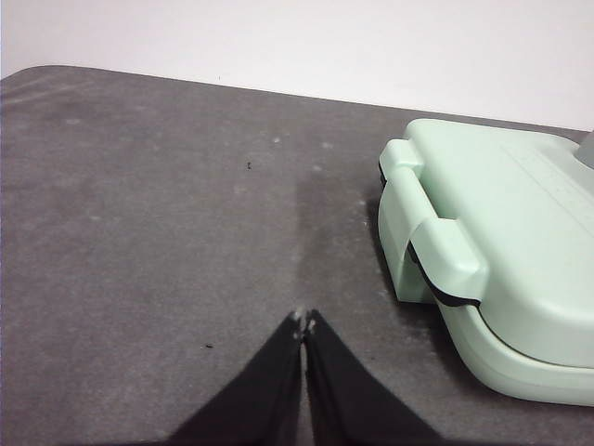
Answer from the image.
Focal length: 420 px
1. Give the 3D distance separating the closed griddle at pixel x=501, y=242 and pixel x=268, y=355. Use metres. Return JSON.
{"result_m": 0.180}
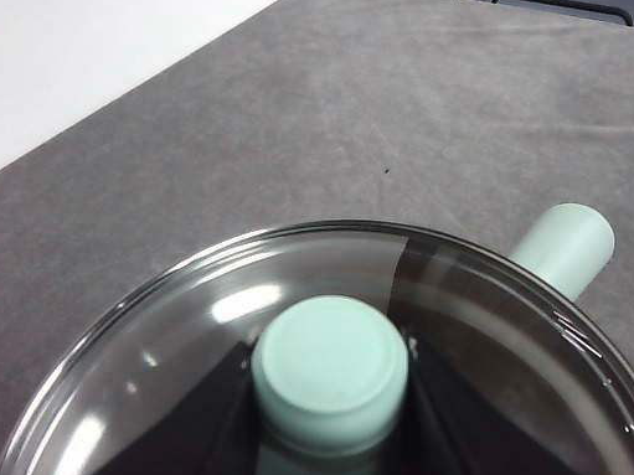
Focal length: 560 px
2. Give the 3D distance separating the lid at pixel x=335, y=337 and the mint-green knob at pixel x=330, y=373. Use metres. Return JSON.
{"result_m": 0.008}
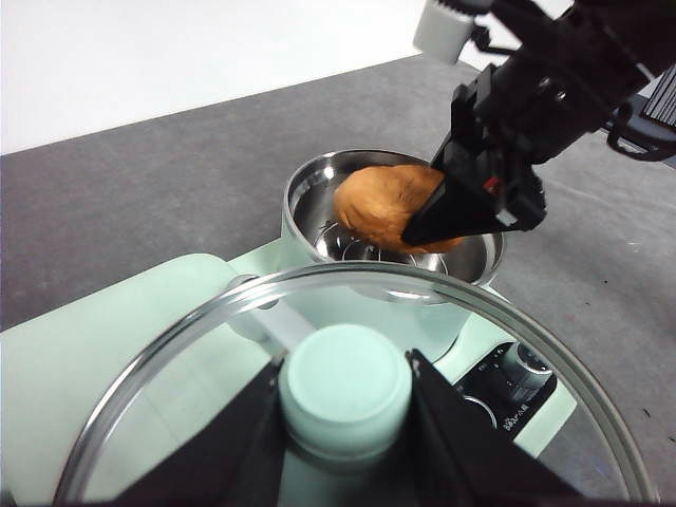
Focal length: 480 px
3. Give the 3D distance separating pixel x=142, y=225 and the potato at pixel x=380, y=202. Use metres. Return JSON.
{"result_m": 0.273}
